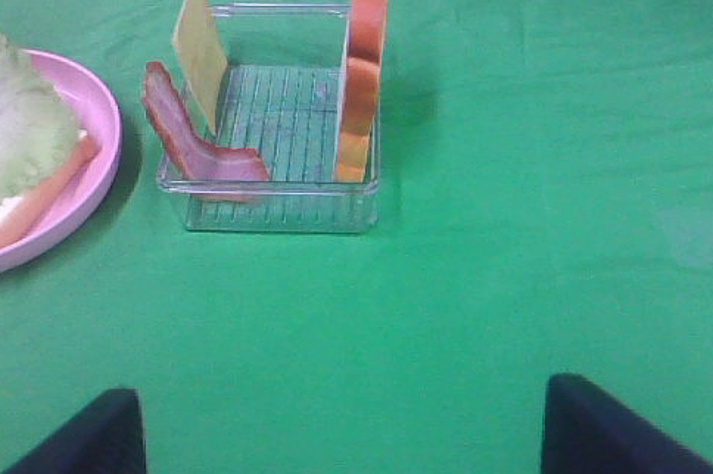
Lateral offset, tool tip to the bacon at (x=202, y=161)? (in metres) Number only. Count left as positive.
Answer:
0.080
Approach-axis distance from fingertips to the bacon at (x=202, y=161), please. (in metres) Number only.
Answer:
0.381
